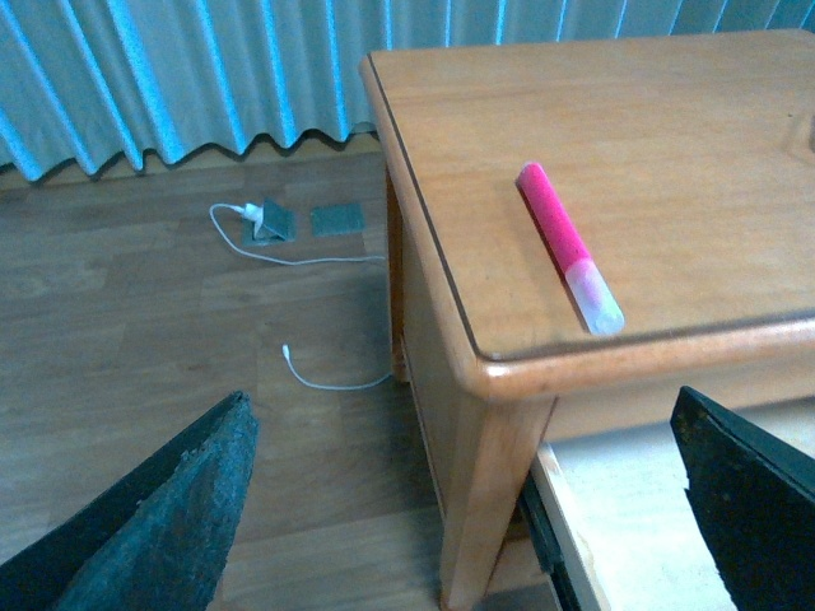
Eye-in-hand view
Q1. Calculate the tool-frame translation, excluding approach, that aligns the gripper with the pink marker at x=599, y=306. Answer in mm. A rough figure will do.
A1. right by 81 and down by 46

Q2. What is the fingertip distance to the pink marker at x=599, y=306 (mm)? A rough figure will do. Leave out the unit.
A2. 158

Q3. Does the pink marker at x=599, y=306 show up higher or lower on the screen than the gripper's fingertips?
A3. higher

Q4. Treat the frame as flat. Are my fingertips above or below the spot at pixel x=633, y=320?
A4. below

